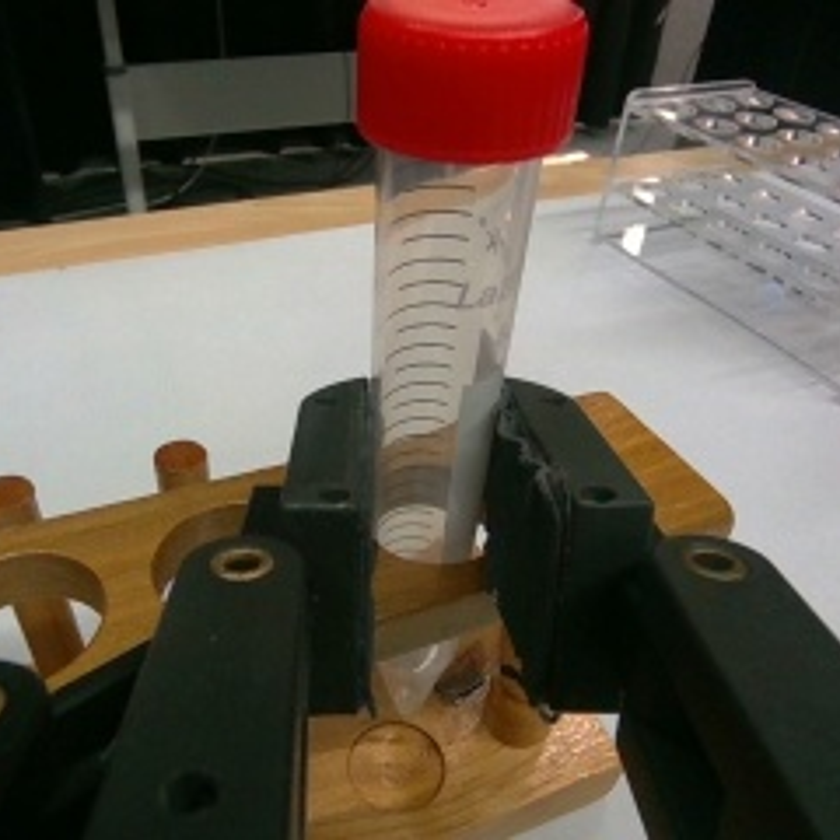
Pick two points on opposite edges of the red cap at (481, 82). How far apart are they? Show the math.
Real size ≈ 1.9 cm
Endpoints: (358, 82), (579, 82)
Size in the image = 579 - 358 = 221 px
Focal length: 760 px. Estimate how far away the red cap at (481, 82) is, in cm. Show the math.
Distance from the camera = focal length × real size / size in the image = 760 × 1.9 / 221 = 6.5 cm
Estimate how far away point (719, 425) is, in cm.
27.4
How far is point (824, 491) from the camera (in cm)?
24.8
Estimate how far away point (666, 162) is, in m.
0.350
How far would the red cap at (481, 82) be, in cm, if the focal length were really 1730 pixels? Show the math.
Distance from the camera = focal length × real size / size in the image = 1730 × 1.9 / 221 = 14.9 cm
